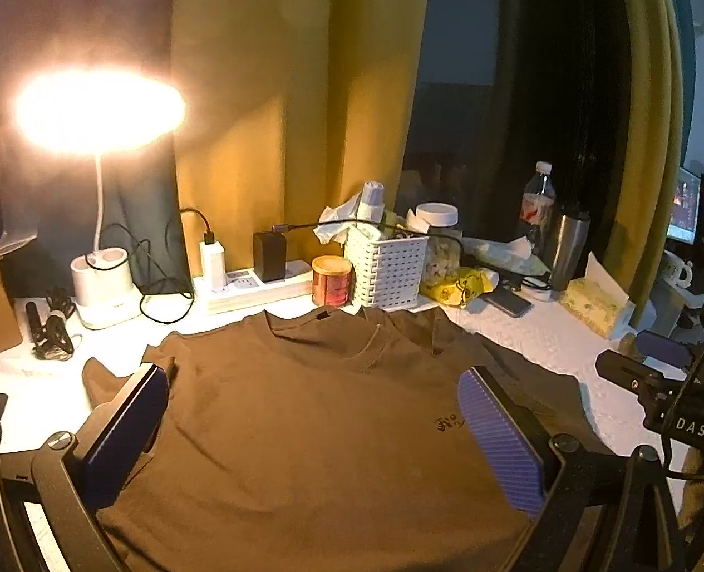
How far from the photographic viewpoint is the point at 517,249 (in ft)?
1.807

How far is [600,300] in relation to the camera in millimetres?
467

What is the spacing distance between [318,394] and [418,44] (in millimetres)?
446

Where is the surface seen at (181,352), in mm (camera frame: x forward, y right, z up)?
(345, -189, -77)

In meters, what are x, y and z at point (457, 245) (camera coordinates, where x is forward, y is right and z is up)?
(0.501, 0.160, 0.060)

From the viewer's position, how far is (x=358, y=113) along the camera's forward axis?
0.423 meters

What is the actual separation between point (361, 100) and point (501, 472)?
1.468 ft

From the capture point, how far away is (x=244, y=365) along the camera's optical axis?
362mm

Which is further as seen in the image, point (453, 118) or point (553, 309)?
point (453, 118)

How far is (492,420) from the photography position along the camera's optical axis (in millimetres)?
87

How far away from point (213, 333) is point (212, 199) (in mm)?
182

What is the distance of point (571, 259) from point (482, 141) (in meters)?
0.478

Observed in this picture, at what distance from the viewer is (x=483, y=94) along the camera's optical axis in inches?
32.08

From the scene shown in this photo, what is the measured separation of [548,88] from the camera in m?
0.795

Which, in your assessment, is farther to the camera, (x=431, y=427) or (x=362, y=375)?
(x=362, y=375)

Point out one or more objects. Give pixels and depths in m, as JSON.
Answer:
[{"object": "brown T-shirt", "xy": [307, 436], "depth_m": 0.295}, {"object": "lit desk lamp", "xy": [101, 263], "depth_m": 0.378}]

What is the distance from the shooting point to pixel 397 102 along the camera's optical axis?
1.340 feet

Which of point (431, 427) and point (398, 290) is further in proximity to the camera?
point (398, 290)
